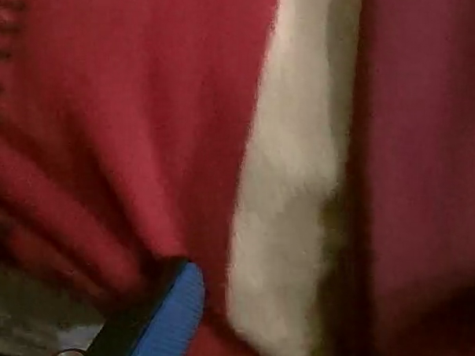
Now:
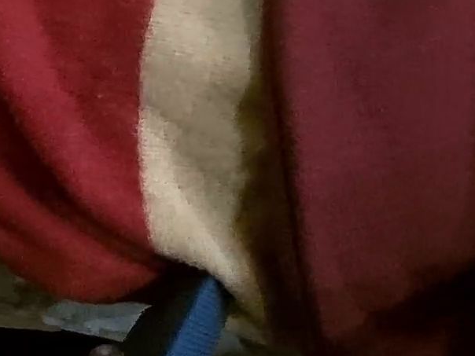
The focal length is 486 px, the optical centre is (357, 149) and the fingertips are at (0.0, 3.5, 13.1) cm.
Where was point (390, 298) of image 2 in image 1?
[437, 350]
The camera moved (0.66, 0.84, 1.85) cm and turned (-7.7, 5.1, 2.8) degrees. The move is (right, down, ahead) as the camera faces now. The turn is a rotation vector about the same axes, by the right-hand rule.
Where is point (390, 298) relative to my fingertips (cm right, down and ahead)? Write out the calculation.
In image 1: (437, 350)
Lens distortion: too large to triangulate
Depth by eye ≈ 10.5 cm
Right of the camera = (x − centre x) × depth / focal length = (390 − 357) × 10.5 / 486 = 0.7 cm
Down from the camera = (y − centre y) × depth / focal length = (298 − 149) × 10.5 / 486 = 3.2 cm
Offset = (right, down, depth) − fingertips = (0.7, 3.2, 10.5) − (0.0, 3.5, 13.1) = (0.7, -0.3, -2.6) cm
Between the fingers? yes
